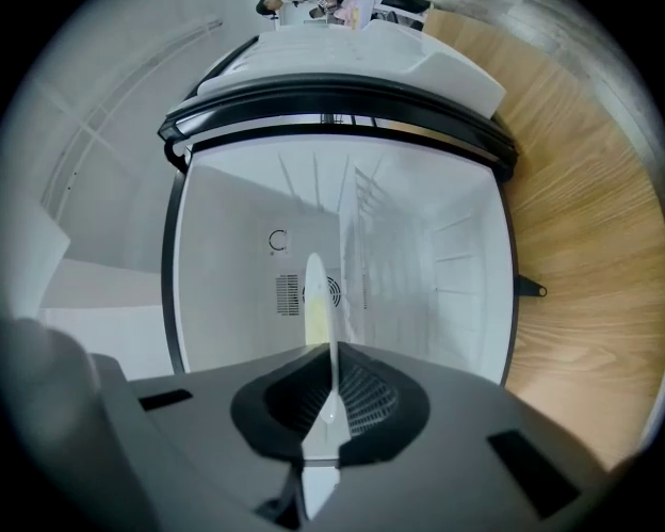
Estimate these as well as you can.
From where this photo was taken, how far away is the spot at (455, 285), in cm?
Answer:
25.6 cm
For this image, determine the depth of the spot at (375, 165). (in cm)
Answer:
18.1 cm
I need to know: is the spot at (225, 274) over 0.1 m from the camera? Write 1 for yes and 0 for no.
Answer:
1
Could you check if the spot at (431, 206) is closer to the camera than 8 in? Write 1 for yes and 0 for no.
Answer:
0
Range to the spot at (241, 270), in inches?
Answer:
10.5 in
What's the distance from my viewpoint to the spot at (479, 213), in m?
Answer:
0.192 m
